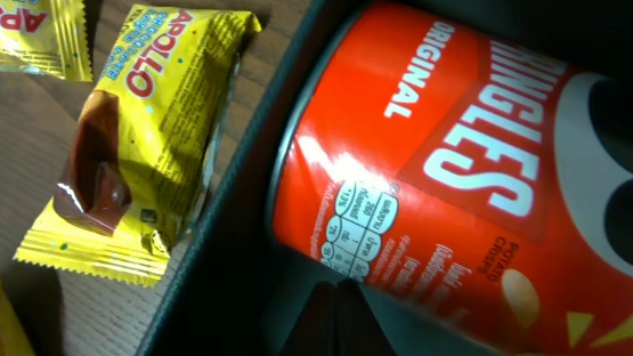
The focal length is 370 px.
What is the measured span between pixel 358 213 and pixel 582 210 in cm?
4.4

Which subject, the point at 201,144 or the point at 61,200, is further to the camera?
the point at 201,144

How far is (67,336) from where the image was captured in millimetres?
158

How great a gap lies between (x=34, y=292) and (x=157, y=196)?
0.273 ft

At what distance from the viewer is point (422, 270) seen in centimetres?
8.0

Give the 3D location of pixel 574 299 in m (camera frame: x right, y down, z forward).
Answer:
(0.050, 0.024, 0.070)

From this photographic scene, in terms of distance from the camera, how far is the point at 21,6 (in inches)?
5.78

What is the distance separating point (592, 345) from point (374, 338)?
0.047m

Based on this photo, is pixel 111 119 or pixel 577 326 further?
pixel 111 119

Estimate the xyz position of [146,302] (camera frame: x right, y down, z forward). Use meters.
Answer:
(-0.068, 0.050, 0.151)

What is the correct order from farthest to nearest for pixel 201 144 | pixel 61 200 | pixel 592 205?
pixel 201 144
pixel 61 200
pixel 592 205

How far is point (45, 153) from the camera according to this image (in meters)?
0.168

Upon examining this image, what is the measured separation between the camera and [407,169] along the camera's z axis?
78 mm

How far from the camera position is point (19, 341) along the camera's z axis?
15.0 centimetres

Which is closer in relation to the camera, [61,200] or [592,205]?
[592,205]

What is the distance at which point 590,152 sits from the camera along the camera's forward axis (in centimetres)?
7.2

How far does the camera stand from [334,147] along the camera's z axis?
83 mm

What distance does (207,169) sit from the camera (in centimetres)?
14.9

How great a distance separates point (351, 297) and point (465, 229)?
2.9 centimetres

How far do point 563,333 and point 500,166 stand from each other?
0.120 ft

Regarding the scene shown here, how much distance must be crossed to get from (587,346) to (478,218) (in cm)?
3.4

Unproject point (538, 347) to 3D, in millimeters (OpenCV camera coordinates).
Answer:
(47, 36, 77)

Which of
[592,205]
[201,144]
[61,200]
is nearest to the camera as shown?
[592,205]
